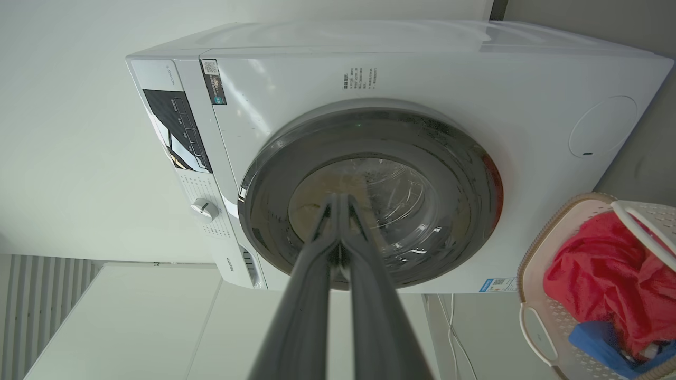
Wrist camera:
Estimate the camera's range to the point at x=114, y=238. Answer in a sentence.
Answer: I'd estimate 136.3 centimeters.
Is the point at x=184, y=238 less than 300 centimeters away from where the picture was taken?
Answer: yes
Which is at less depth: the point at x=242, y=90 or the point at x=115, y=22? Answer in a sentence.
Answer: The nearer one is the point at x=242, y=90.
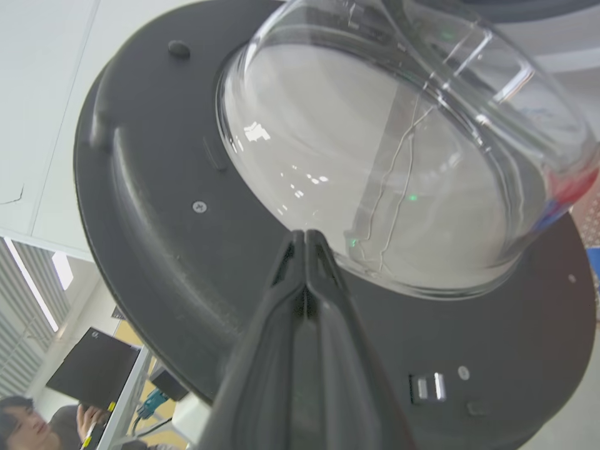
Estimate the camera's range to the point at x=567, y=427. Answer in a sentence.
Answer: I'd estimate 46.2 centimeters.
Is the point at x=579, y=63 less than 80 centimeters away from where the picture was taken?
Answer: yes
Which is at less depth: the point at x=584, y=80 or the point at x=574, y=429? Answer in a sentence.
Answer: The nearer one is the point at x=584, y=80.
